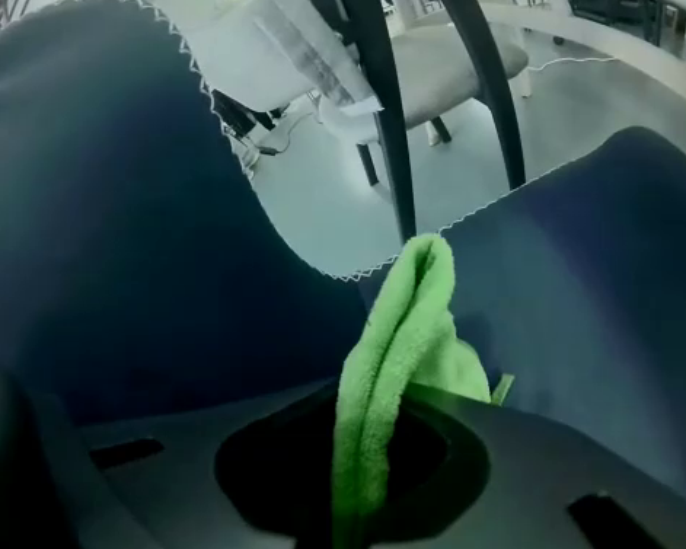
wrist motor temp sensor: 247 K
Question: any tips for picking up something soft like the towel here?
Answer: Pinch it firmly at a bunched-up fold and lift slowly so it doesn't slip or snag.

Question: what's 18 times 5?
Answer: 18 times 5 is 90.

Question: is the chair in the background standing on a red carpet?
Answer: No, the floor under it is light grey, not red carpet.

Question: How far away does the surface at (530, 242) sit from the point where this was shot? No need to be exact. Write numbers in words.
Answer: one hundred twenty-eight millimetres

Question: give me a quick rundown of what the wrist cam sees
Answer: A fuzzy green cloth sticks up in front of a dark gripper part with a black opening. Dark blue fabric with a zigzag-stitched edge covers much of the view on both sides. Beyond its edge there's a chair with a pale seat and dark legs on a light grey floor, with some cables lying around.

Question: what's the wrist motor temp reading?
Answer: 247 K

